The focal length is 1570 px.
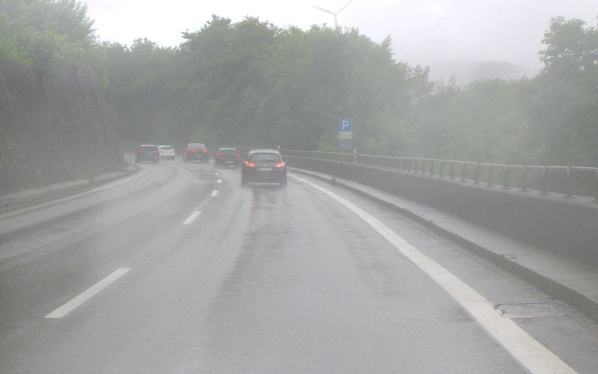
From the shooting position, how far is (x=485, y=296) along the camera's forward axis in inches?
637

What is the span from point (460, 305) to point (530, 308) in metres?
0.90

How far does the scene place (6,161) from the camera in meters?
41.9

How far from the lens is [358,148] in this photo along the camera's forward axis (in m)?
73.7

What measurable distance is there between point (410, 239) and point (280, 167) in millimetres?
34460

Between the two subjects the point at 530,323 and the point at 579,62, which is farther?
the point at 579,62

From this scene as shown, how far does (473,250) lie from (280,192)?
37140 millimetres

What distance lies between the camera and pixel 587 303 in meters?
14.6

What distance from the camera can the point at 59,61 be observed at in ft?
194

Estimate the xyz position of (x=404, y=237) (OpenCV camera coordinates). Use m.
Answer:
(1.83, 0.87, 27.32)

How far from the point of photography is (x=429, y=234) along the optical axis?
27.7 meters

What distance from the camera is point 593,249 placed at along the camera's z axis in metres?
16.8

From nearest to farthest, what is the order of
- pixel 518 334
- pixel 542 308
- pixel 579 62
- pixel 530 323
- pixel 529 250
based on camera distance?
pixel 518 334 < pixel 530 323 < pixel 542 308 < pixel 529 250 < pixel 579 62

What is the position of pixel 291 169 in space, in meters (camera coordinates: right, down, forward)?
(-0.29, -0.68, 61.05)

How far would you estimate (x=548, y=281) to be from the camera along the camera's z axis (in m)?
16.7

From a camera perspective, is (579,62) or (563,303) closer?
(563,303)

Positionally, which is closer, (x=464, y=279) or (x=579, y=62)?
(x=464, y=279)

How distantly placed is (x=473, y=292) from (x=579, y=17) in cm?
4878

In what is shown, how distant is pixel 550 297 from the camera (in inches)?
637

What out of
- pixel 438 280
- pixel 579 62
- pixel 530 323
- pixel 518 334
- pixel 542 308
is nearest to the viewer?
pixel 518 334

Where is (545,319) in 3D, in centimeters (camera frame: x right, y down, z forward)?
(220, 117, 1395)

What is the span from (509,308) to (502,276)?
12.6 feet

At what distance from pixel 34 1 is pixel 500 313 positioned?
2418 inches
